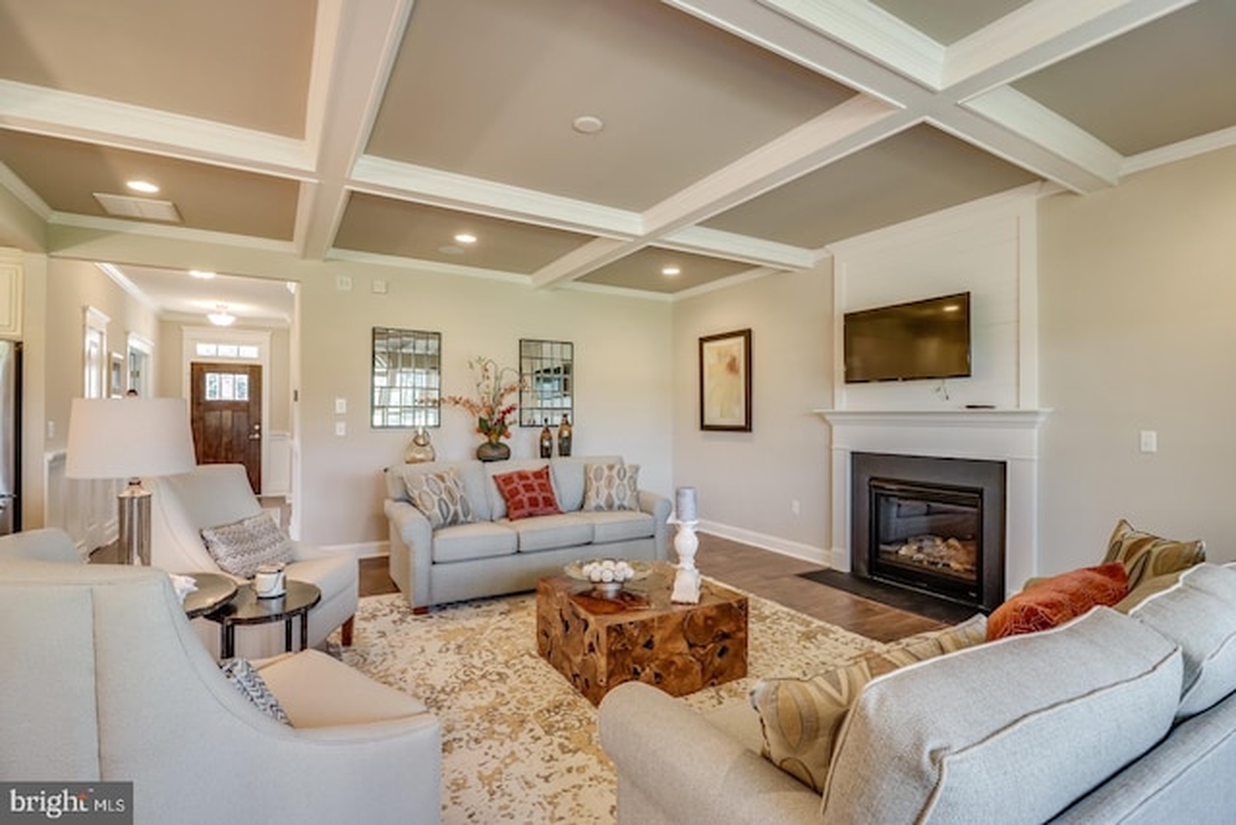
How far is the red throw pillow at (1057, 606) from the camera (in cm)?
147.0
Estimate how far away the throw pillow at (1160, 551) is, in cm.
172.2
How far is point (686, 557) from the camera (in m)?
2.711
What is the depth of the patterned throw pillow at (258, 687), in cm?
135.9
